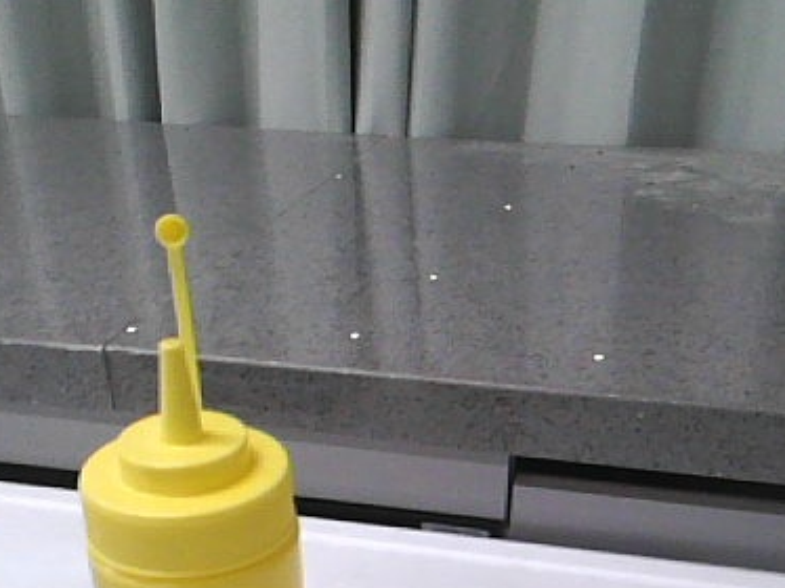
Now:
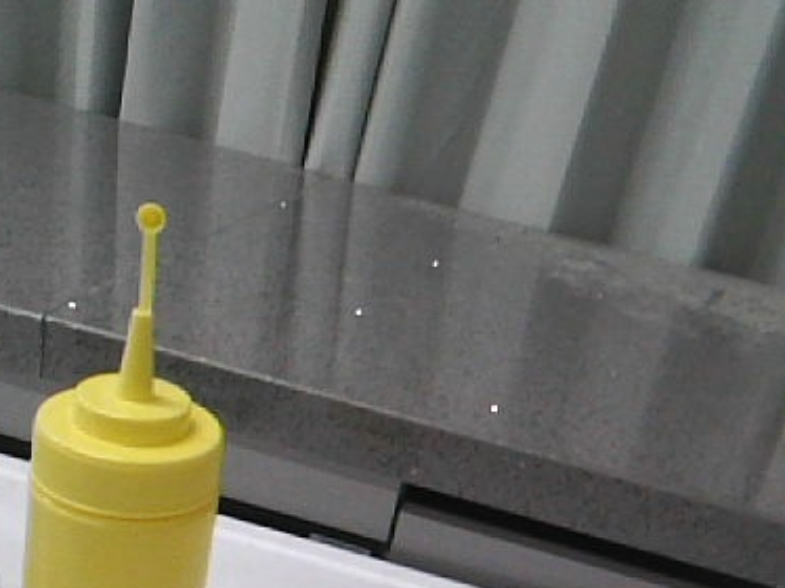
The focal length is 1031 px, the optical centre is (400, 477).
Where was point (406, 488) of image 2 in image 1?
[515, 460]
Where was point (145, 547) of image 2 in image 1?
out of view
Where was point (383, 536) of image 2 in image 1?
[499, 514]
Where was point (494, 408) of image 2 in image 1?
[598, 357]
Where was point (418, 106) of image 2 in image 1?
[463, 42]
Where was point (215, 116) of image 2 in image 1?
[256, 100]
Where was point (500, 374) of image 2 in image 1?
[599, 317]
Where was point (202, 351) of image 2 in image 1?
[272, 353]
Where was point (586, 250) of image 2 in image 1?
[671, 159]
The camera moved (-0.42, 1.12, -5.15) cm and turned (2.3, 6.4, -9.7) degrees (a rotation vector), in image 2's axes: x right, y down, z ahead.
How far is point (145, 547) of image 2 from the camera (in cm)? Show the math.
In image 1: out of view, so can't triangulate
Depth by eye ≈ 33.4 cm
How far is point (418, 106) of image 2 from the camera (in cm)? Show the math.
In image 1: (463, 42)
Lens distortion: small
With the camera's turn undone = (463, 42) rotated by (-2.3, -6.4, 9.7) degrees = (416, 98)
Shift in y = 98 - 106 = -8 px, too small to triangulate
Depth by eye ≈ 111.2 cm
